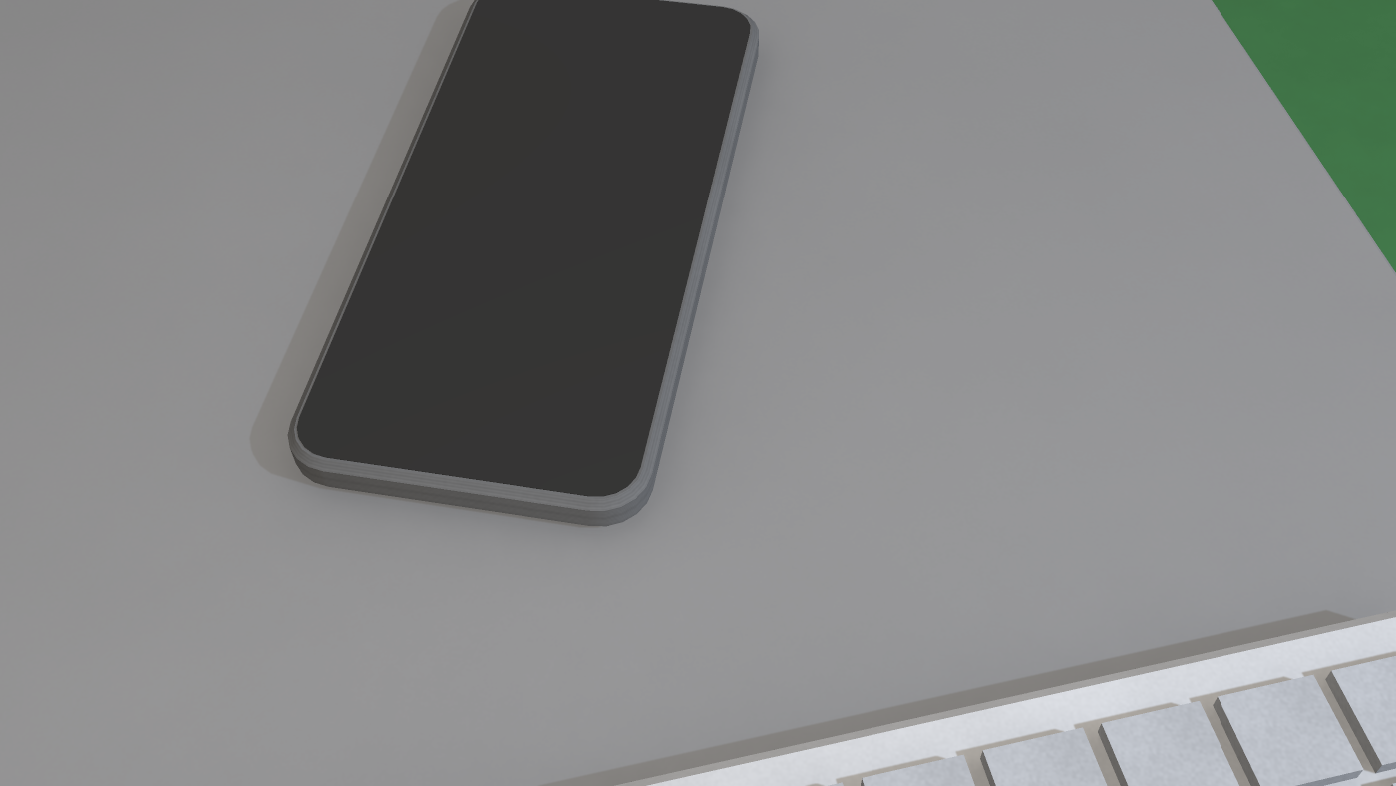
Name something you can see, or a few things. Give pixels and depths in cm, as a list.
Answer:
- phone (536, 263): 30.2 cm

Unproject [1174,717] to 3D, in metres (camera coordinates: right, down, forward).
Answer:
(0.073, 0.049, 0.232)

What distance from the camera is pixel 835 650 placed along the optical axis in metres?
0.258

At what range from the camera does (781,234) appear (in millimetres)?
318

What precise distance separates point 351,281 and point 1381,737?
0.201 m

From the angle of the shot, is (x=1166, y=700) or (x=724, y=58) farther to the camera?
(x=724, y=58)

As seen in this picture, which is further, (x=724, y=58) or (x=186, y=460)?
(x=724, y=58)

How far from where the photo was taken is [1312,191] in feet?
1.061

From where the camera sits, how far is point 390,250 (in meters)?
0.305

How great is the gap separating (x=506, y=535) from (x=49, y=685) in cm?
8.0

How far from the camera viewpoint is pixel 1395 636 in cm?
24.3

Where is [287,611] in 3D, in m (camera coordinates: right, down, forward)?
(-0.071, 0.038, 0.264)

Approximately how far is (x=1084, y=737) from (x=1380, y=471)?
0.091 meters

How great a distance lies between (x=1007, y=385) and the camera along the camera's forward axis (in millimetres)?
293

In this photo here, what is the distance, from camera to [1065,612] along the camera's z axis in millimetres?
262

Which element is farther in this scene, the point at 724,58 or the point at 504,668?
the point at 724,58

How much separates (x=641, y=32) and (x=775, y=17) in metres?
0.036

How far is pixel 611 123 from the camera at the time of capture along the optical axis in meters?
0.327
